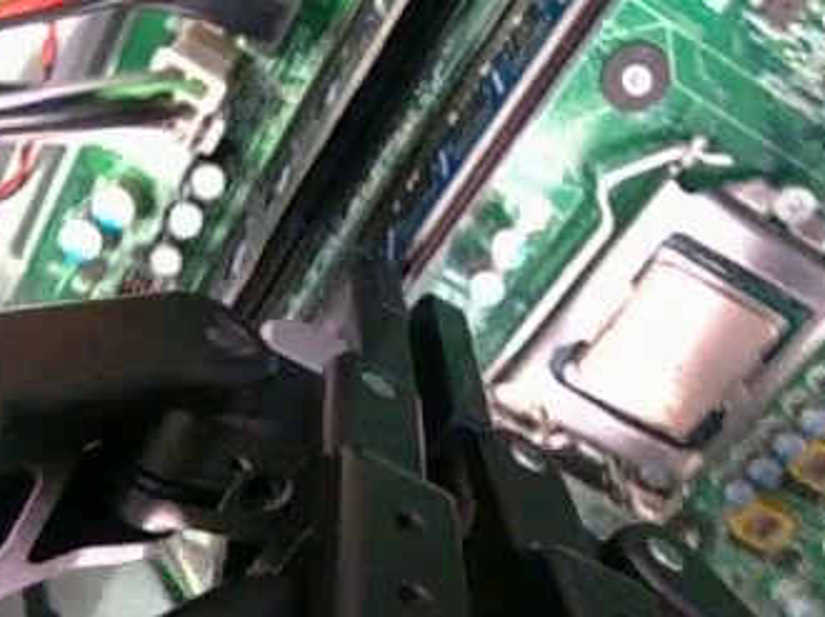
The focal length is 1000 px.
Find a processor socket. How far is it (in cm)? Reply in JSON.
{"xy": [663, 343], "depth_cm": 19.3}
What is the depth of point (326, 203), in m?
0.185
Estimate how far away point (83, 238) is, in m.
0.187
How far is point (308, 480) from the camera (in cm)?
10.9
